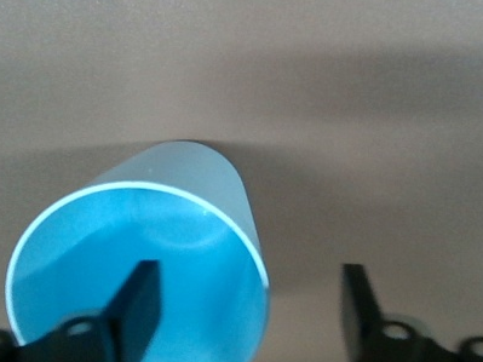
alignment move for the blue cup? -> The move is 3.9 cm to the left and 2.0 cm up.
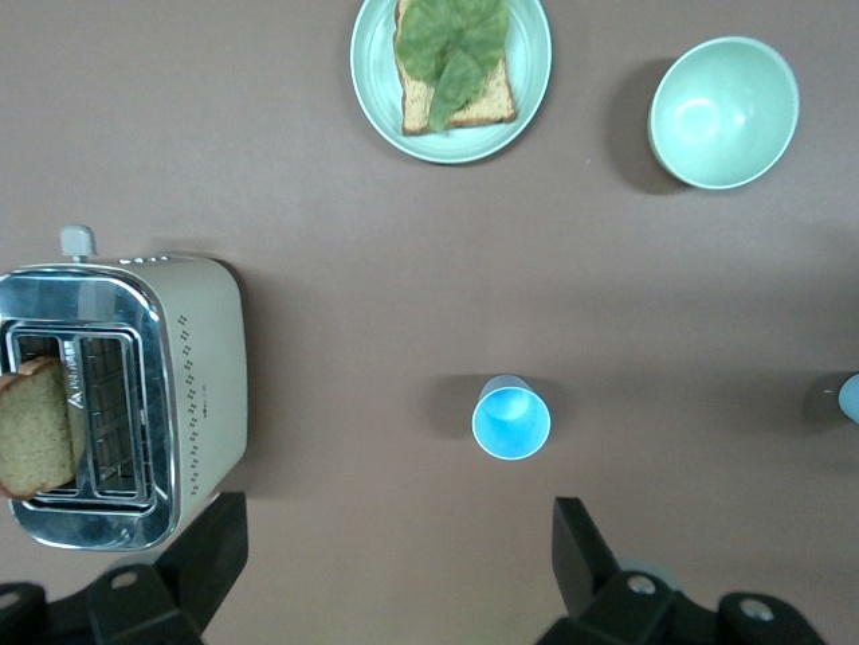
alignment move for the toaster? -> The move is 22.6 cm to the left and 3.6 cm up.
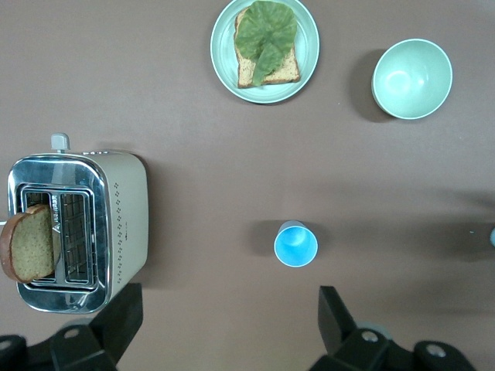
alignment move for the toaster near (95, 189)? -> The move is 22.0 cm to the left and 3.6 cm up.
